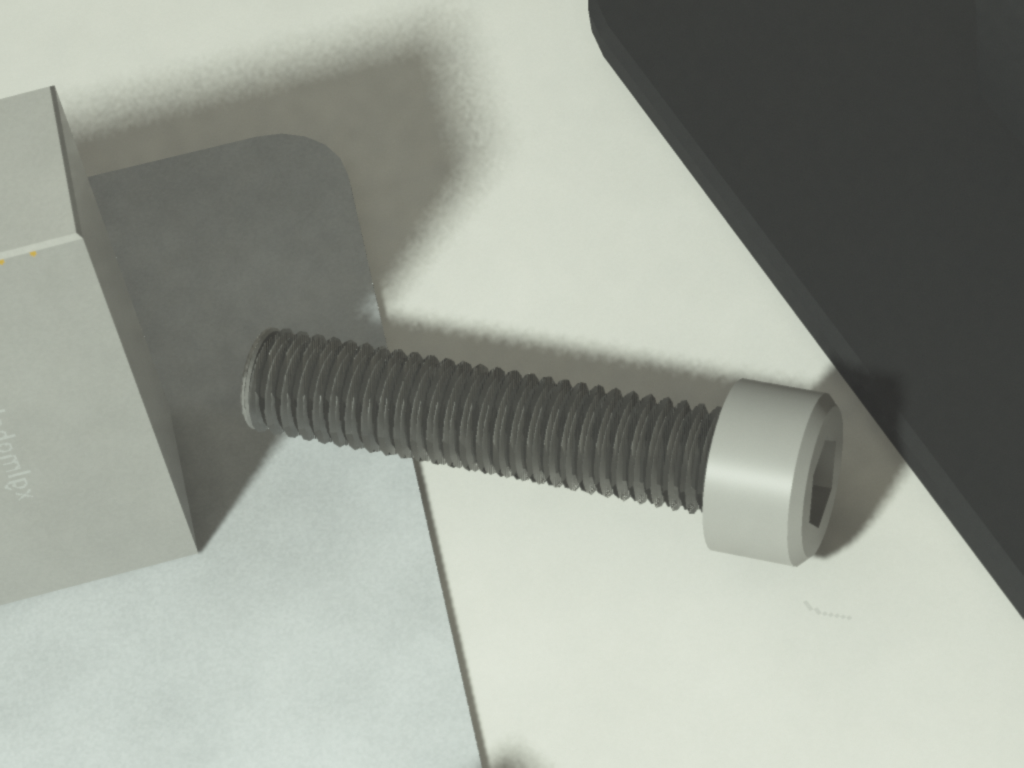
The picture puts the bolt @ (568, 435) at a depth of 56 cm.
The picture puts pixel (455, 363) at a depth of 60 cm.
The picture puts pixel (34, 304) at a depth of 52 cm.
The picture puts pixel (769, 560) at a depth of 55 cm.
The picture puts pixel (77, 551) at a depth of 57 cm.
